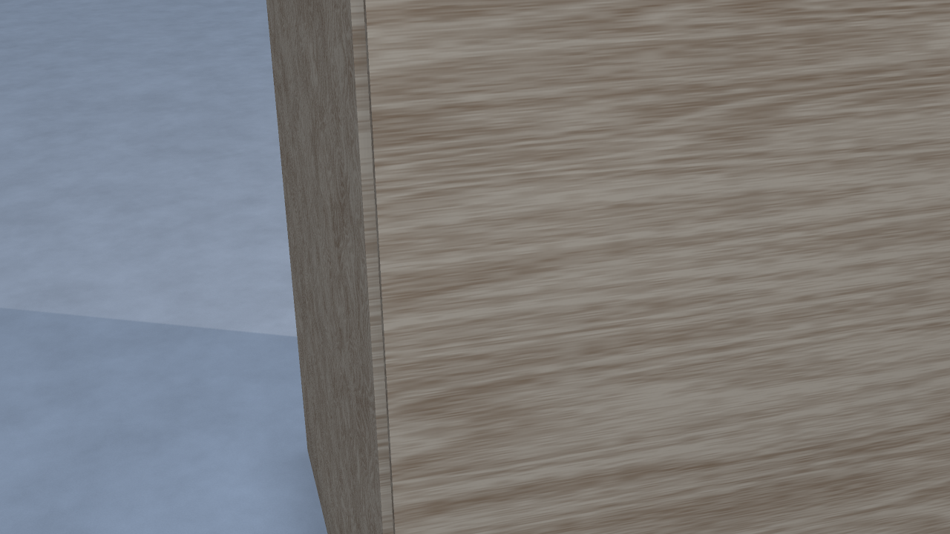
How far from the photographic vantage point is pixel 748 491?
0.409 metres

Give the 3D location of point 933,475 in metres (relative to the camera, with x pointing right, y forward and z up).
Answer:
(0.183, 0.432, -0.083)

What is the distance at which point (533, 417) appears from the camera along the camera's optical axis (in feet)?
1.213

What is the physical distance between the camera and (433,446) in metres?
0.364

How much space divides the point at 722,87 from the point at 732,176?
0.031 metres

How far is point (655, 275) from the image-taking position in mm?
361

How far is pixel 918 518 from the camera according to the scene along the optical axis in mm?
439

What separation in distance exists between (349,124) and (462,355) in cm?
8.3

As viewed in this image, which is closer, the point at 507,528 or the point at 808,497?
the point at 507,528

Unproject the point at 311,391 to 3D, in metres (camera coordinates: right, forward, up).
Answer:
(-0.093, 0.613, -0.071)

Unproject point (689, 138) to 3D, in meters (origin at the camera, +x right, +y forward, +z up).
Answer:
(0.068, 0.345, 0.041)

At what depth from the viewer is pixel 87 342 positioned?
850 millimetres

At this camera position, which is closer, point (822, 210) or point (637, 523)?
point (822, 210)

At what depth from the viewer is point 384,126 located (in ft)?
1.038

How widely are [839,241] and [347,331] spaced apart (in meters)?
0.180

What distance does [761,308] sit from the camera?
0.378 metres

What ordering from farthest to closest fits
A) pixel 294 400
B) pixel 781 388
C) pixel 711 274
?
pixel 294 400, pixel 781 388, pixel 711 274

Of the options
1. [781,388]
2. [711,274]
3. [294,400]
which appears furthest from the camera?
[294,400]

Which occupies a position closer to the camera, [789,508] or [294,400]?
[789,508]

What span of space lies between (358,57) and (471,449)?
139 mm

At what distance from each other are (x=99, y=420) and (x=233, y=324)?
159mm

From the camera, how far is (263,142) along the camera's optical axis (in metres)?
1.345

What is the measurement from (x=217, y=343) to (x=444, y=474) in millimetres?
513
